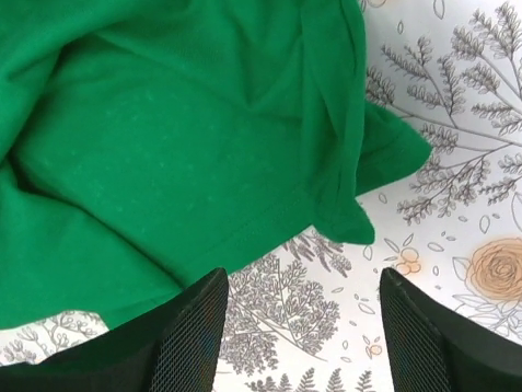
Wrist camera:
1. How far in front of the end effector tip, along its axis, is the table cloth at pixel [517, 58] (centimeters)?
~9.2 centimeters
2. How far to go forward till I'm level with the green cloth at pixel [166, 115] (centimeters)?
~10.4 centimeters
3. Gripper needs to go left or right to reach the green cloth at pixel [166, 115]?
left
4. Sideways move to line up with the table cloth at pixel [517, 58], please. (in centimeters)
9.2 centimeters right
